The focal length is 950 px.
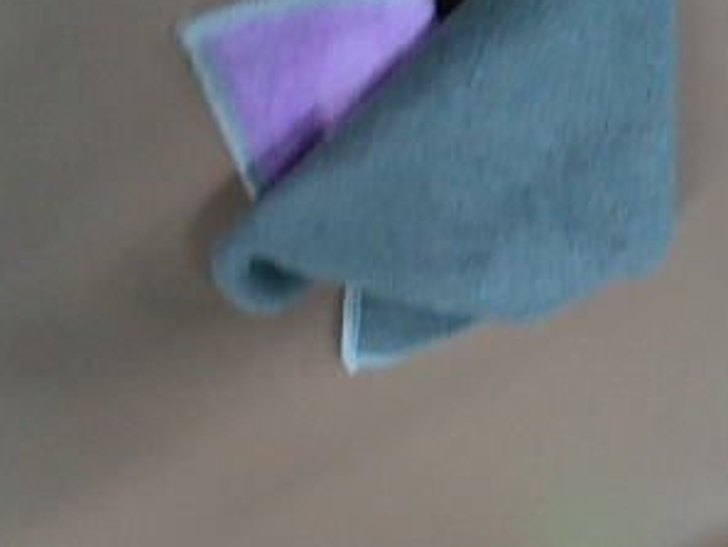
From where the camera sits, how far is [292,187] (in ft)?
0.874

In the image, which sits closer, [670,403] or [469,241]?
[469,241]

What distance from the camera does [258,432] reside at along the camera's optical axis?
14.49 inches

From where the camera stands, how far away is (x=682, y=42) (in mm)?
296

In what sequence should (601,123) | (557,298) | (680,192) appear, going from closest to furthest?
(601,123)
(557,298)
(680,192)

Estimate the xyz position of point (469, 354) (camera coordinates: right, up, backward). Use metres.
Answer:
(0.040, -0.031, -0.360)

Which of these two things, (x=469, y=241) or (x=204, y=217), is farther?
(x=204, y=217)

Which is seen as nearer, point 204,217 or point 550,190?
point 550,190

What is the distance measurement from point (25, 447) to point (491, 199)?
0.199 meters

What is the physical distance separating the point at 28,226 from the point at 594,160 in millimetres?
175

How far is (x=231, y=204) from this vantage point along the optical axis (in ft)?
1.001

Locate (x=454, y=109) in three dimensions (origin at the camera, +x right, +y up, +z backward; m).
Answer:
(0.025, 0.045, -0.262)

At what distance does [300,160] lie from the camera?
0.295 metres

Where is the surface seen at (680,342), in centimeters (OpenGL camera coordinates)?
(12.6, -2.7, -37.5)

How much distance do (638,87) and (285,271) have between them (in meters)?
0.120

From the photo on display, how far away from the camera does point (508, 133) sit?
272mm

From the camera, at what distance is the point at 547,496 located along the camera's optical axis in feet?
1.381

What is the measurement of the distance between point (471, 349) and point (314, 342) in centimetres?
6.1

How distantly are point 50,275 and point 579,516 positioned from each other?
0.262 metres

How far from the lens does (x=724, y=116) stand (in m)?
0.315

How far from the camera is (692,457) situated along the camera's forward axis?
42.2 centimetres

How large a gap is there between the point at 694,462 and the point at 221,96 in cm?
27.7

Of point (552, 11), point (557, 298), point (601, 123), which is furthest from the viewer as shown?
point (557, 298)
